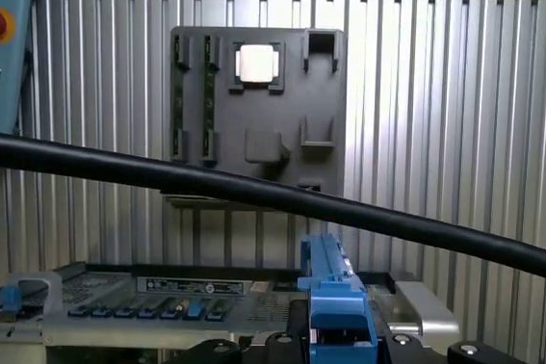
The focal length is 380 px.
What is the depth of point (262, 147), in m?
0.32
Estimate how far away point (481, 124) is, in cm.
45.3
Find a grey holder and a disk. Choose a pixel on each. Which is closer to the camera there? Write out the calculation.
Grey holder: pixel (256, 111), depth: about 44.9 cm
Disk: pixel (336, 303), depth: about 12.0 cm
Depths: 12.0 < 44.9
Closer to the camera: disk
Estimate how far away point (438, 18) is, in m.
0.45
